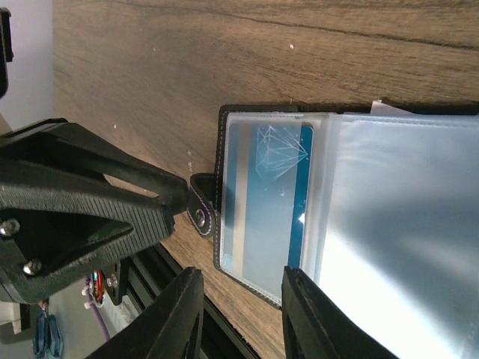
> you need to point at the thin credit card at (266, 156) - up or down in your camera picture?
Up
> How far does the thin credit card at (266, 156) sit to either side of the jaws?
Right 0.012 m
